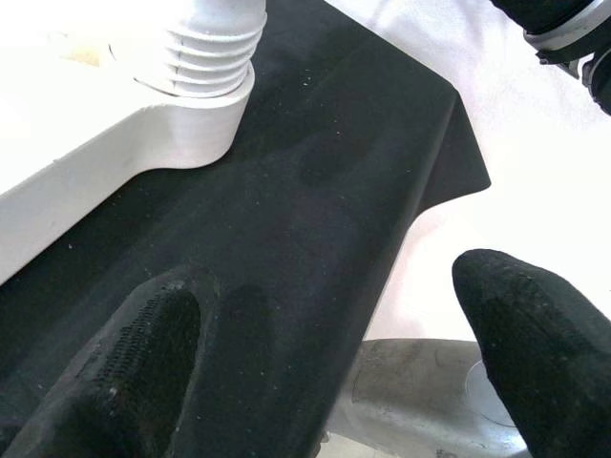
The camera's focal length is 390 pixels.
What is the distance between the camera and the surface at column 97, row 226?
15.9 centimetres.
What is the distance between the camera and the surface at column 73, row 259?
14.9 centimetres.
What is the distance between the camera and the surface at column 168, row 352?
7.4 centimetres.
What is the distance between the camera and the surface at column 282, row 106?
24.5 centimetres.
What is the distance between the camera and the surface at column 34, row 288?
13.8 centimetres.
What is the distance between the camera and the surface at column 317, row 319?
17.5 centimetres.
